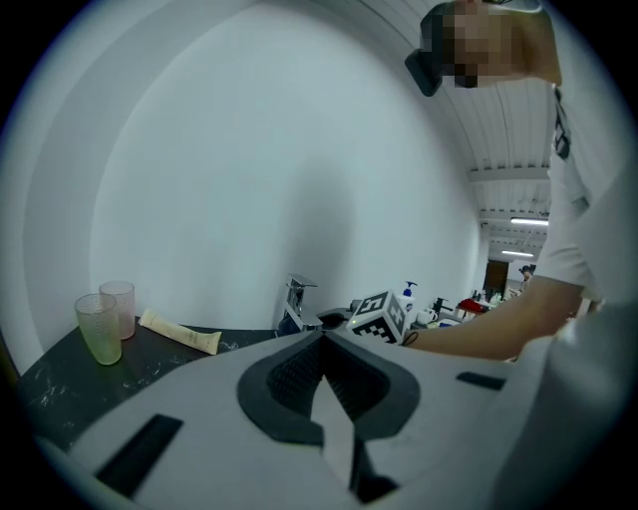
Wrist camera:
<question>Does the camera see the surface at (297,184) from a shorter distance than the surface at (411,220)? Write 1 for yes and 0 for no.</question>
<answer>1</answer>
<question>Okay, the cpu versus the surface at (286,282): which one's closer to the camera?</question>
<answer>No cpu in view, so I can't say.</answer>
<question>How far apart, point to point, are the surface at (280,233) and the surface at (214,337)? I need it in mm. Roughly is fine.</question>
<answer>289 millimetres</answer>
